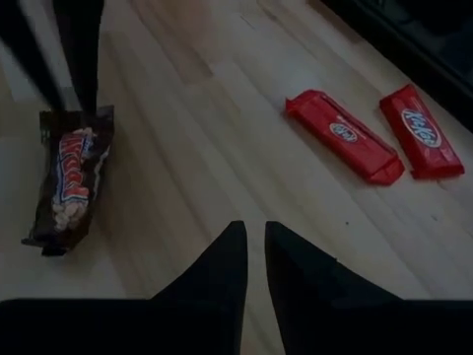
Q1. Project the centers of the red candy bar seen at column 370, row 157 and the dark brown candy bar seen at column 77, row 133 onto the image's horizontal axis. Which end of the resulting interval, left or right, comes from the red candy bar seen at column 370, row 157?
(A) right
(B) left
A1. (A) right

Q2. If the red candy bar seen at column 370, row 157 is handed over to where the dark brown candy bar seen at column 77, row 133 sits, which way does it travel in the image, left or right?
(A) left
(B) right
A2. (A) left

